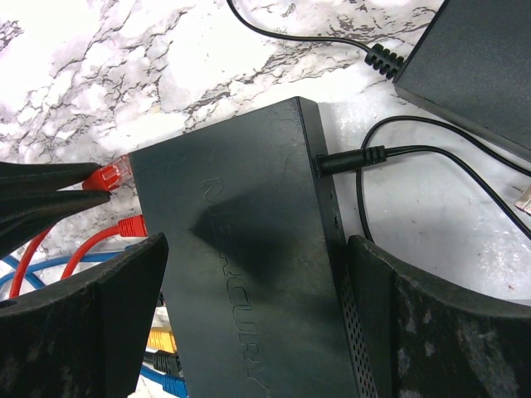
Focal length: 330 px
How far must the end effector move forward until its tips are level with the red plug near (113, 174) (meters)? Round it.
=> 0.05 meters.
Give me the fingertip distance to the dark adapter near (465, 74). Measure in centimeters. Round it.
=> 10 centimeters.
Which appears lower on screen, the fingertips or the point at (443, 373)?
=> The point at (443, 373).
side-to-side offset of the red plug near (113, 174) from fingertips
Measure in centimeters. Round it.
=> 8 centimeters to the left.
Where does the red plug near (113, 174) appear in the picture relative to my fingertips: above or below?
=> Above.
